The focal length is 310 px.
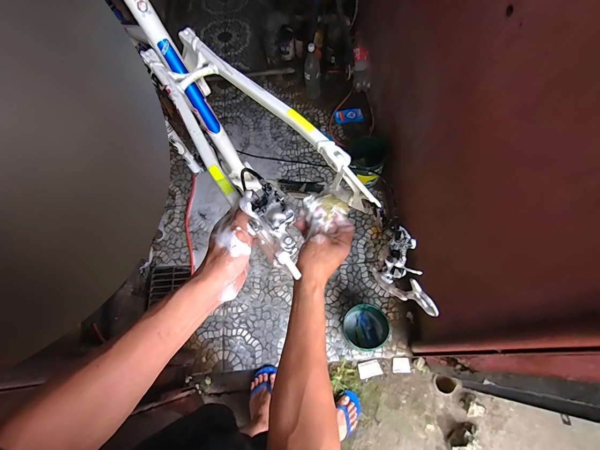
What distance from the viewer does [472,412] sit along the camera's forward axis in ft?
3.74

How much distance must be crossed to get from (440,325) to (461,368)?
0.14 meters

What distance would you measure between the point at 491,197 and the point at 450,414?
932mm

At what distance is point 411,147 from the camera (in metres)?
1.14

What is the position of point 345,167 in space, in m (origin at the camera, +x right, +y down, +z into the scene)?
(0.063, -0.079, 0.430)

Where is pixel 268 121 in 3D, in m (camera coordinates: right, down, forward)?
(-0.172, -0.569, 1.701)

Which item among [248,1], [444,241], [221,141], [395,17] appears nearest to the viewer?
[221,141]

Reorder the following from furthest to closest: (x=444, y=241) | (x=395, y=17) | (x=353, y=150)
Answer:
(x=353, y=150) > (x=395, y=17) > (x=444, y=241)

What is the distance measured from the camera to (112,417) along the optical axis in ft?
1.03

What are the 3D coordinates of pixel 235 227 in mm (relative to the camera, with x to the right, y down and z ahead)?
(-76, 3, 369)

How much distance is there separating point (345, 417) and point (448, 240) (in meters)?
0.76

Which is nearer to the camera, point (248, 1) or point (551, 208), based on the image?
point (551, 208)

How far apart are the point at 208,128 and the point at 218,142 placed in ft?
0.12

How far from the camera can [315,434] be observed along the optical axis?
363 millimetres

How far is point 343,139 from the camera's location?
5.318 ft

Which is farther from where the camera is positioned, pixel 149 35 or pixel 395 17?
pixel 395 17

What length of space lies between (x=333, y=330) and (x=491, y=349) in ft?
2.27

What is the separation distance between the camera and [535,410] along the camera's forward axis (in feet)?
3.83

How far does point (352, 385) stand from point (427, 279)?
0.52 m

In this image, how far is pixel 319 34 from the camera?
5.734ft

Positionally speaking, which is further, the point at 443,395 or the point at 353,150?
the point at 353,150

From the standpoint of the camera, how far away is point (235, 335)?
1.31 meters

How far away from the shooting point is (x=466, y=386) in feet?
3.86
